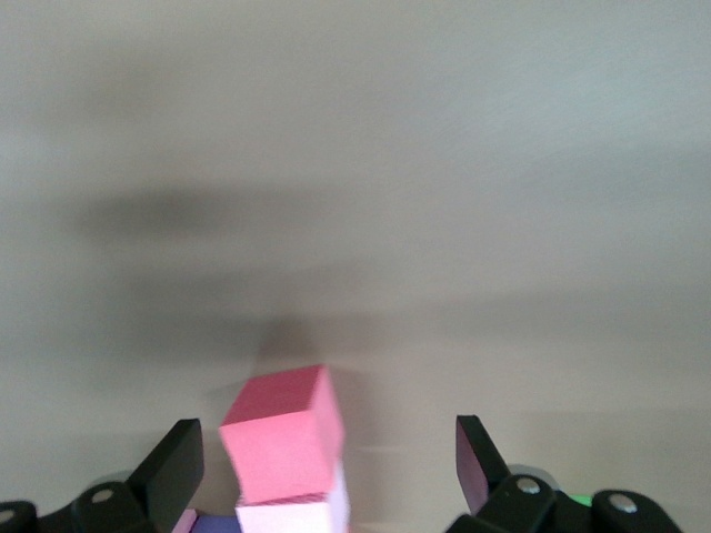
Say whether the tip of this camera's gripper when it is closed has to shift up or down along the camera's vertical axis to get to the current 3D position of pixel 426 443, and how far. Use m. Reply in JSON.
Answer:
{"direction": "down", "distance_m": 0.072}

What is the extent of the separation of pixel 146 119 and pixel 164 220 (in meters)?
0.065

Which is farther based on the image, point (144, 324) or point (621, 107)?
point (144, 324)

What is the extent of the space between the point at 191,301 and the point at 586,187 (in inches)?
10.77

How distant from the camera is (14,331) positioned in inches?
12.51

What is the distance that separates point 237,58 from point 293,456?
0.246m

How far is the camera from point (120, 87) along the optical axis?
27.0 cm

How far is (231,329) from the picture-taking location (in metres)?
0.306

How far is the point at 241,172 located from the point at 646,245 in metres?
0.266

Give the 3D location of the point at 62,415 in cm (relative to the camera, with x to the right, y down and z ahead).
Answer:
(-23.2, 11.6, 33.4)

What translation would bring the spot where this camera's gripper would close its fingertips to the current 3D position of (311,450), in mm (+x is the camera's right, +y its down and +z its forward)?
(-17, 50, 95)

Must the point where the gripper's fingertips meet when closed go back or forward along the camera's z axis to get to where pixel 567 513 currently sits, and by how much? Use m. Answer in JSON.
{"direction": "back", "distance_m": 0.064}

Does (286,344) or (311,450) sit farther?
(286,344)

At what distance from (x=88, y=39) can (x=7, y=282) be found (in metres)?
0.181

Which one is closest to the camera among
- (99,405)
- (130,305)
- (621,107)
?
(621,107)

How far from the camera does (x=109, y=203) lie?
0.948 ft

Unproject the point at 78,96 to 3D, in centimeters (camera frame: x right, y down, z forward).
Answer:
(-17.9, -11.0, 27.3)

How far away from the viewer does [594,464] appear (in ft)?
1.046

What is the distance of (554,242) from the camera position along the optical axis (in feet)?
0.915

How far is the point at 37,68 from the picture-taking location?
0.885 ft

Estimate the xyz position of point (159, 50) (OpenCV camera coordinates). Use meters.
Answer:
(-0.123, -0.135, 0.263)

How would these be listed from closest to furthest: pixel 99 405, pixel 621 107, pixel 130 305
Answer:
pixel 621 107 < pixel 130 305 < pixel 99 405

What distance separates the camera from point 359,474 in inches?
13.10

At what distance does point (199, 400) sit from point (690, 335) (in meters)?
0.352

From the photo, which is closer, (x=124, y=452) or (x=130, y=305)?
(x=130, y=305)

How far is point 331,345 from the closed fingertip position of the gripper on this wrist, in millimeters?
142

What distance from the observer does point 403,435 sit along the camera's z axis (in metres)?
0.322
